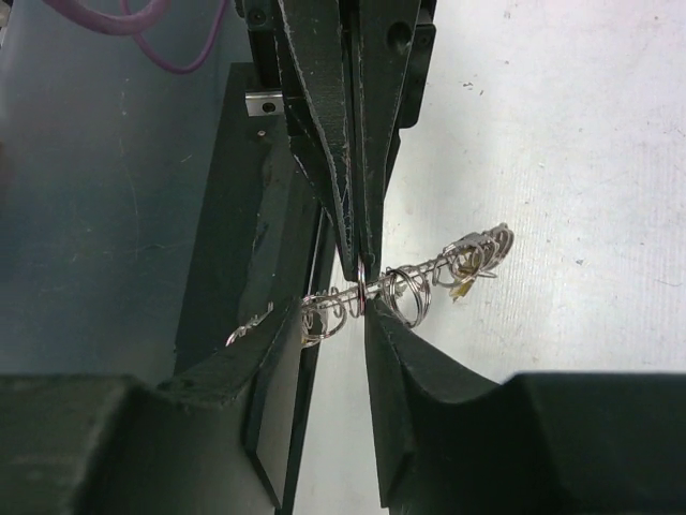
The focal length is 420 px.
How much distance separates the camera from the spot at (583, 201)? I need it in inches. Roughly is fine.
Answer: 15 inches
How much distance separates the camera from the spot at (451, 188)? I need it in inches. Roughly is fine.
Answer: 16 inches
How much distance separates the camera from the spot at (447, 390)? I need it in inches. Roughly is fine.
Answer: 3 inches
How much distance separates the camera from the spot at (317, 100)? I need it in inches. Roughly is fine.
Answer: 5 inches
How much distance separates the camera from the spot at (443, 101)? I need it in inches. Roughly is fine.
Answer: 17 inches
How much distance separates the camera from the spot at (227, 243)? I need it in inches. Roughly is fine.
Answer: 18 inches
